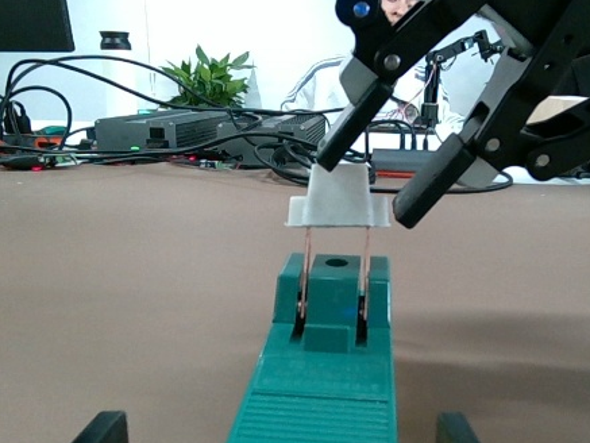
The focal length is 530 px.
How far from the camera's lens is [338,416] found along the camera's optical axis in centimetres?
13.9

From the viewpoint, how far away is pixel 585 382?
0.202 metres

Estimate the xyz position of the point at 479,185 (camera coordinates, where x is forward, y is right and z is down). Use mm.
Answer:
(214, 77, -15)

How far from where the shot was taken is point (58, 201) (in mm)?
509

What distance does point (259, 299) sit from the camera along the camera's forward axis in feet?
0.942

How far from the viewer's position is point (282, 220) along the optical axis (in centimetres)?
44.1

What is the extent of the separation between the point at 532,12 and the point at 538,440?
0.486 ft

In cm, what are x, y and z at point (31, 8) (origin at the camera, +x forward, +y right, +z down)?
(80.7, -38.6, -31.2)

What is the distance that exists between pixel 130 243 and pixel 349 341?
252mm

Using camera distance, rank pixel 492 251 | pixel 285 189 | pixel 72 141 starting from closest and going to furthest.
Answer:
pixel 492 251 → pixel 285 189 → pixel 72 141

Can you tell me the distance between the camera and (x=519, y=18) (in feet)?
0.600

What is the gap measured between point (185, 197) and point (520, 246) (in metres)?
0.313

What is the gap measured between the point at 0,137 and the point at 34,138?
49mm

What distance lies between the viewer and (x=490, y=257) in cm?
35.1

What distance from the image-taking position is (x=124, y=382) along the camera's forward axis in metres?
0.208

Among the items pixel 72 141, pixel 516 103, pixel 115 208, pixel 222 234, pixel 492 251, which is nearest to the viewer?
pixel 516 103

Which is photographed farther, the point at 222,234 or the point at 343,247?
the point at 222,234

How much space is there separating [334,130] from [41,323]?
0.170 metres

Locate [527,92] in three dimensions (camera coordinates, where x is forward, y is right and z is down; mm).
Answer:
(190, 86, -48)

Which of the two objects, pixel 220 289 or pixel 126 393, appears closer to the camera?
pixel 126 393

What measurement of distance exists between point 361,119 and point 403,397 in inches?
4.45

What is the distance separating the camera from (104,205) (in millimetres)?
492

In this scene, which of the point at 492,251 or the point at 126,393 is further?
the point at 492,251
